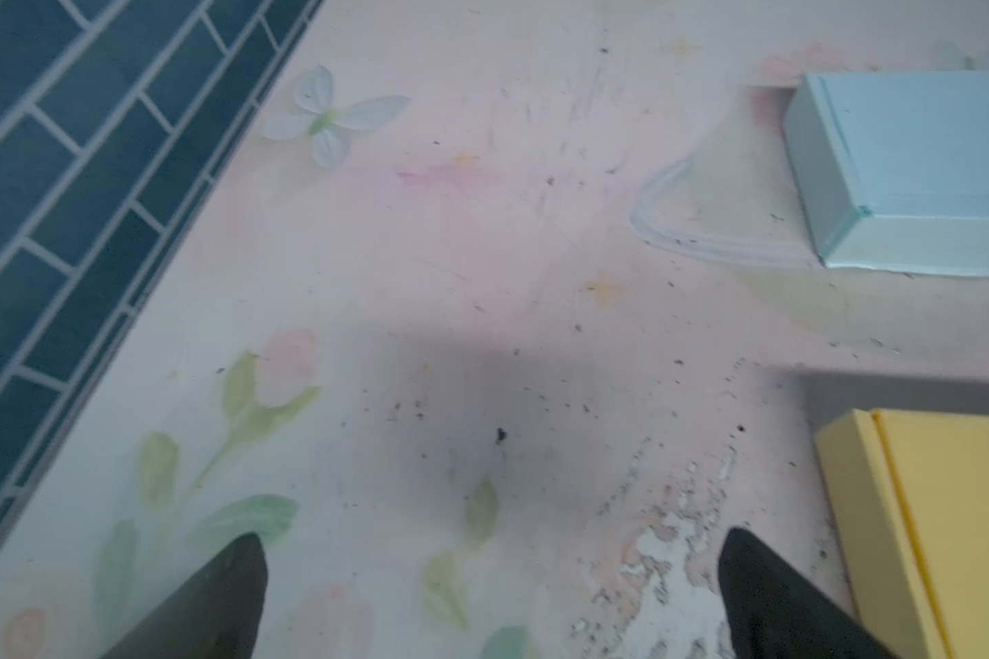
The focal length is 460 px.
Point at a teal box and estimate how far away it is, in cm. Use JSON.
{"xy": [959, 173], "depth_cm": 24.2}
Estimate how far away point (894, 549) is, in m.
0.18
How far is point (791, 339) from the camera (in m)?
0.25
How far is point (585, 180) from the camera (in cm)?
31.9
